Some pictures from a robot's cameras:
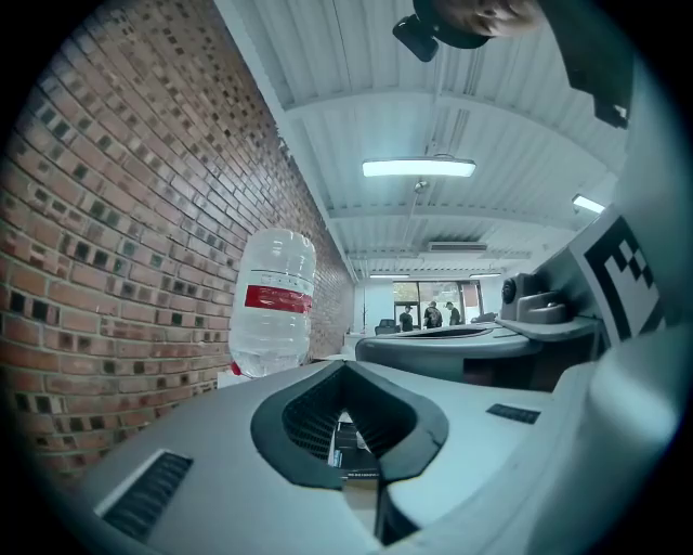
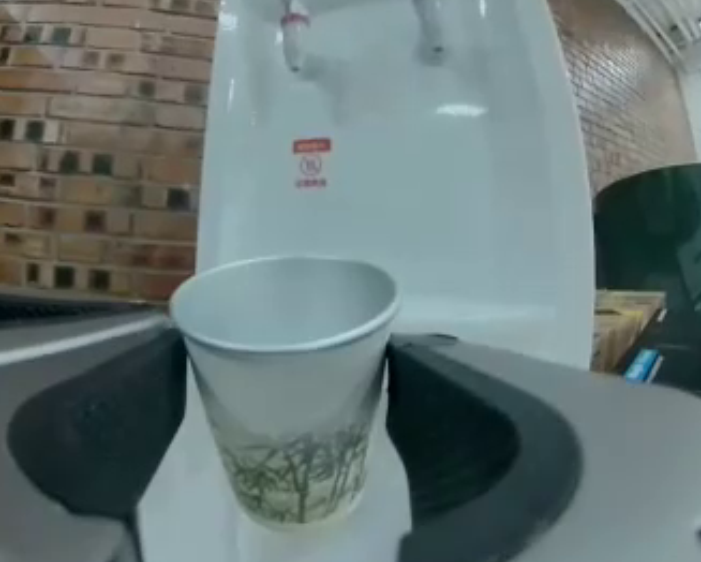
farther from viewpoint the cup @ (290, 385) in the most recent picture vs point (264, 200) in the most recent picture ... Point (264, 200) in the most recent picture.
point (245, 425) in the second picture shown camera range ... 0.3 ft.
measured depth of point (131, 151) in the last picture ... 1.7 ft.
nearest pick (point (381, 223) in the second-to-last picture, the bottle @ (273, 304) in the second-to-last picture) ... The bottle @ (273, 304) in the second-to-last picture.
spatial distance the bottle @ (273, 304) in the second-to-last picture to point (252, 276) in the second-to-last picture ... 0.3 ft.
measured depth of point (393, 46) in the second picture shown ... 0.7 ft.
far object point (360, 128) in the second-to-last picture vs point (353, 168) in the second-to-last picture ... Point (353, 168) in the second-to-last picture.
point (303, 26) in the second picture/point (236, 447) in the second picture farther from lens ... Point (303, 26) in the second picture.
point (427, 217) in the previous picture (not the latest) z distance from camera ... 7.9 ft.
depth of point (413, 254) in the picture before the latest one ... 11.6 ft.
